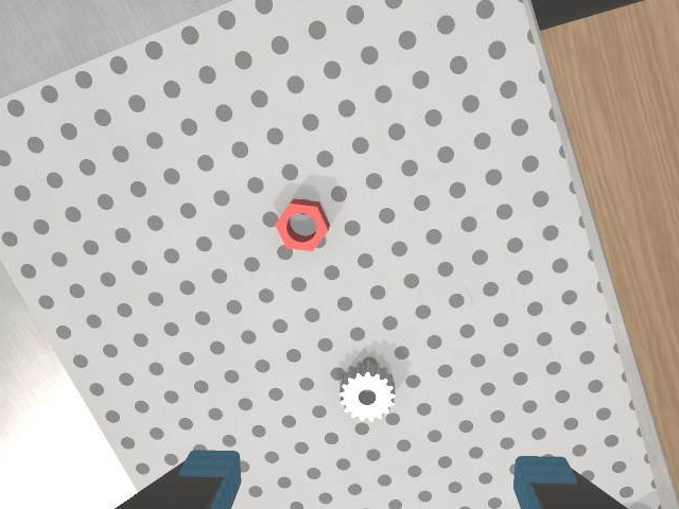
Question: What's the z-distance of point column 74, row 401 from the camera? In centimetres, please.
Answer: Somewhere near 37.5 centimetres.

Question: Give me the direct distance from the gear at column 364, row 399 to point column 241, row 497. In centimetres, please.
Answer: Approximately 11.7 centimetres.

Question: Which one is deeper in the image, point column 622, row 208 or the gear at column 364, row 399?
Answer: point column 622, row 208

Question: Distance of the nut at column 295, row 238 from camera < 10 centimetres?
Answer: no

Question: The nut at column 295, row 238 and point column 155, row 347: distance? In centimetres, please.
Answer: Close to 11.7 centimetres.

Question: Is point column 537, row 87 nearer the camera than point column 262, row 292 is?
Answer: yes

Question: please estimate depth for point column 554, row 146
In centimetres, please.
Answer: Point column 554, row 146 sits about 30.7 centimetres away.

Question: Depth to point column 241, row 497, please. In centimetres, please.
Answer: Depth: 38.9 centimetres.

